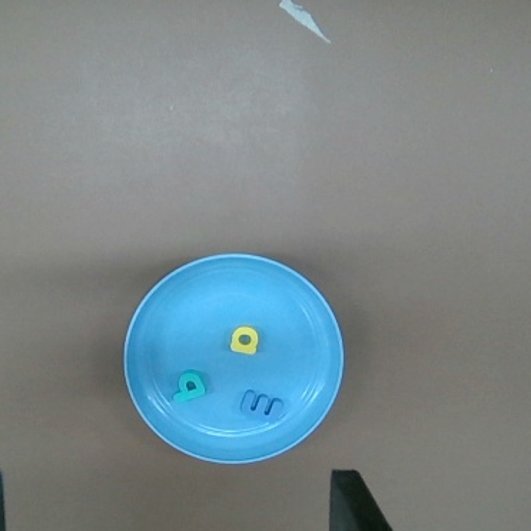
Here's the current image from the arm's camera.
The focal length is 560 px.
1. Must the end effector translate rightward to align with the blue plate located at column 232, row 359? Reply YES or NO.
YES
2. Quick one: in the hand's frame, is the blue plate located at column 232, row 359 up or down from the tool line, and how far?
down by 5 cm
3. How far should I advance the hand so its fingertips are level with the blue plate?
35 cm
